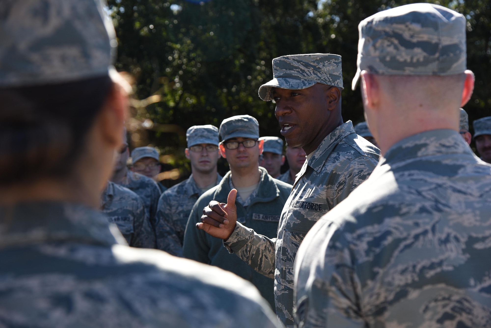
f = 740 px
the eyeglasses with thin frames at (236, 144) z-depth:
290.3 centimetres
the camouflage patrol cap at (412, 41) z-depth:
146.1 centimetres
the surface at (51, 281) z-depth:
120.8 centimetres
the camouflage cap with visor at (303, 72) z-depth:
214.7 centimetres
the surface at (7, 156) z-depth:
119.9 centimetres
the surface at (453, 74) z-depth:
146.5 centimetres
